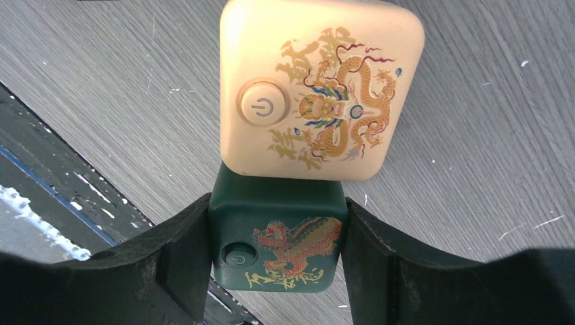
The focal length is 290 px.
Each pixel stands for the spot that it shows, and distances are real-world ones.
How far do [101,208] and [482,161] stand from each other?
308 millimetres

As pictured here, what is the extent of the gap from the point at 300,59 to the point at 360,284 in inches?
3.01

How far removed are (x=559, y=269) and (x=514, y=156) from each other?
0.174m

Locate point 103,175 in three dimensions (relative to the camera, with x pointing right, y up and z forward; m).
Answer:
(-0.154, -0.008, 0.248)

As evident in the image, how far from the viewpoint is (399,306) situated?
66 mm

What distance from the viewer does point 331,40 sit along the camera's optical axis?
8.5cm

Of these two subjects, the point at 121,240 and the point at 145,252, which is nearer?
the point at 145,252

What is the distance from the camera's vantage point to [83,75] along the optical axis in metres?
0.202

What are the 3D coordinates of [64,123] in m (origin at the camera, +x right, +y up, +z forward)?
(-0.172, 0.034, 0.228)

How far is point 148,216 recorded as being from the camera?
0.264 meters

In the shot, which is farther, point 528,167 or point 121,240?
point 121,240

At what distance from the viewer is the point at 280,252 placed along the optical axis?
0.401 ft

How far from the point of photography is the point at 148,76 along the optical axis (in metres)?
0.192

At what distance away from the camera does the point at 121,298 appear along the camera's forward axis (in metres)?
0.063

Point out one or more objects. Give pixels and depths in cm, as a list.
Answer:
- cream plug (319, 88): 9.2 cm
- green plug (278, 233): 11.7 cm

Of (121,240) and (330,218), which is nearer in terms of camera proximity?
(330,218)

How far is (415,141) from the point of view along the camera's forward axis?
17.8 cm

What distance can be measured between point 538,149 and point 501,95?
0.042 meters
